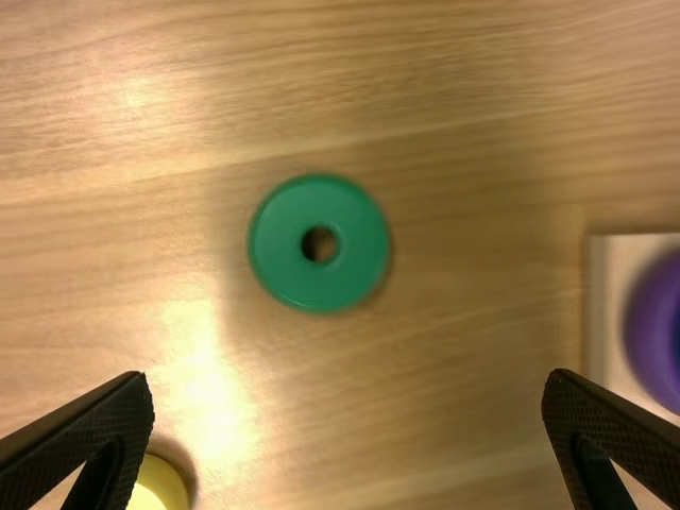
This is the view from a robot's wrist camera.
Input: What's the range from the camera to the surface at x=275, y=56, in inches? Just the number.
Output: 7.0
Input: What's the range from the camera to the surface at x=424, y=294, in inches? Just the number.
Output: 7.5
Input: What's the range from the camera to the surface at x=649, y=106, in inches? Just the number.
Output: 7.8
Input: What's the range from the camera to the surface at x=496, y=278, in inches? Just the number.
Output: 7.7
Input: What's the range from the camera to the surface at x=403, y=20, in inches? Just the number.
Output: 7.2
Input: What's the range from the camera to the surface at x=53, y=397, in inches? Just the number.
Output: 6.9
